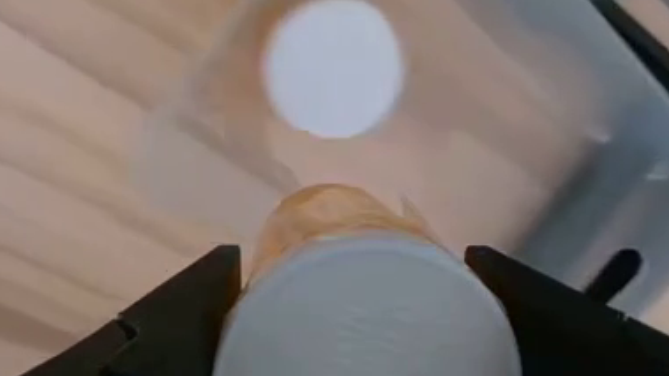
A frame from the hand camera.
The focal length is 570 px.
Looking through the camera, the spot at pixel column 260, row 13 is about 0.241m away.
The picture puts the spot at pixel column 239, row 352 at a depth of 0.079m.
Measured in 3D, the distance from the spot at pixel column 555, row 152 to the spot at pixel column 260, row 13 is 0.161m.
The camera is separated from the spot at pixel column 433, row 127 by 0.274m.
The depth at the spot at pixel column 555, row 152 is 0.292m.
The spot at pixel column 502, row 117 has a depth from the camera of 0.280m.
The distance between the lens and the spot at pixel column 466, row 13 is 0.259m.
